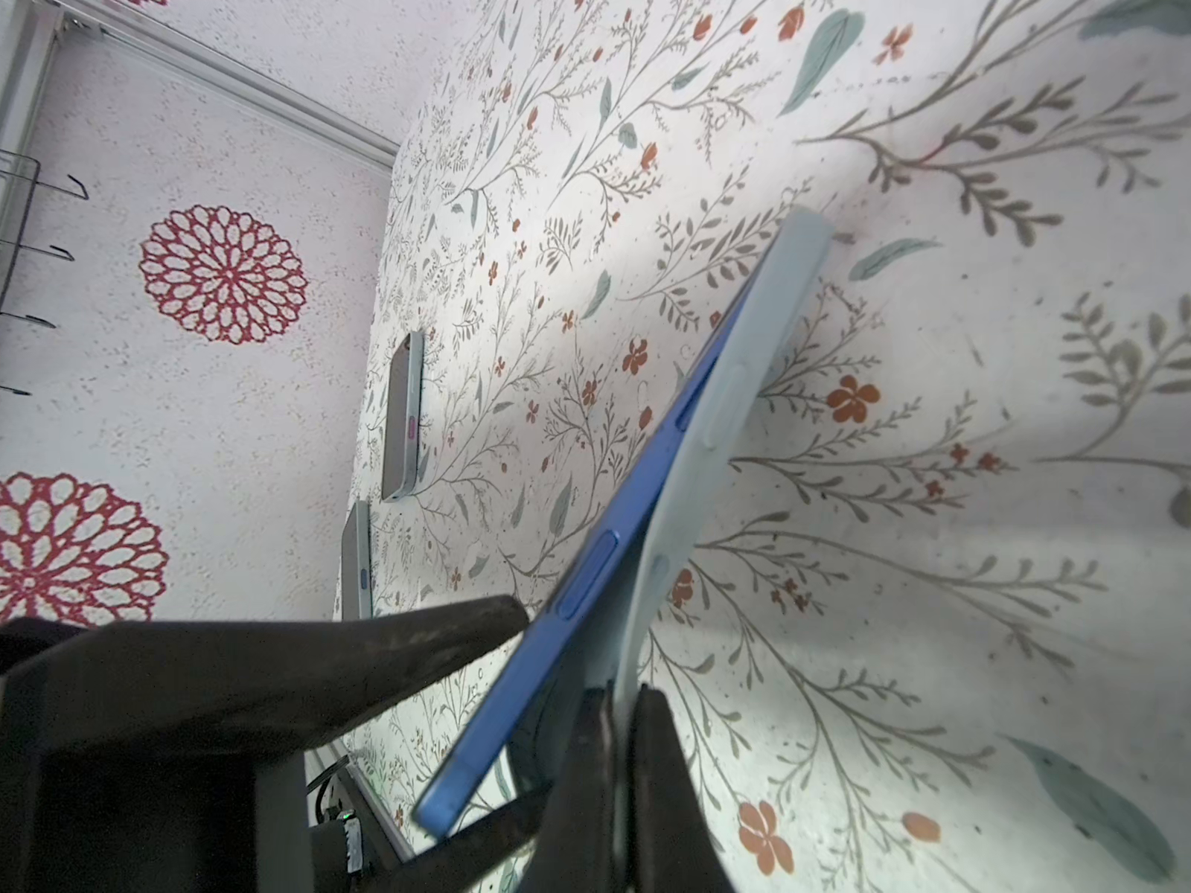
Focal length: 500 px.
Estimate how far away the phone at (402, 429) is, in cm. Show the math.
Physical size ≈ 14.9 cm
Edges: (398, 496), (408, 335)
Apparent size = √((408 − 398)² + (496 − 335)²) = 161 px
Distance = focal length × physical size ÷ apparent size = 500 × 14.9 ÷ 161 = 46.3 cm
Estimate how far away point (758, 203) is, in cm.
18.3
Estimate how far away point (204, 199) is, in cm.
64.0
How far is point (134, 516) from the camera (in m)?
0.567
